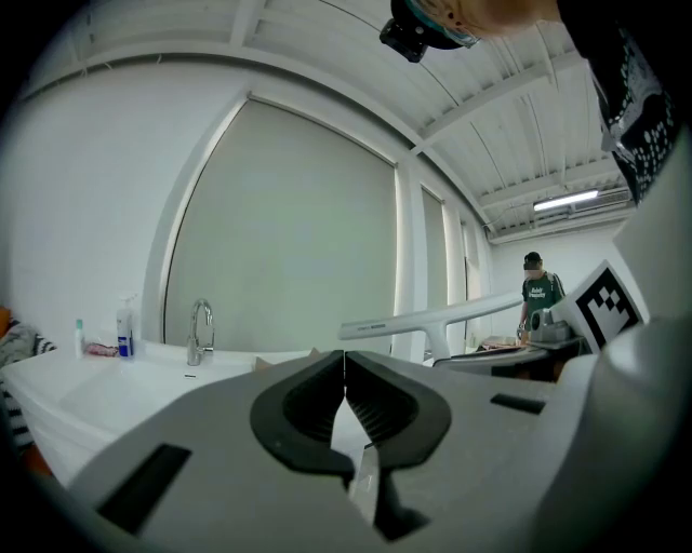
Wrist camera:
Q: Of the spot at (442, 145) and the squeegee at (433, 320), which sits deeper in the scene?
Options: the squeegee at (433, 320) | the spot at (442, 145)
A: the spot at (442, 145)
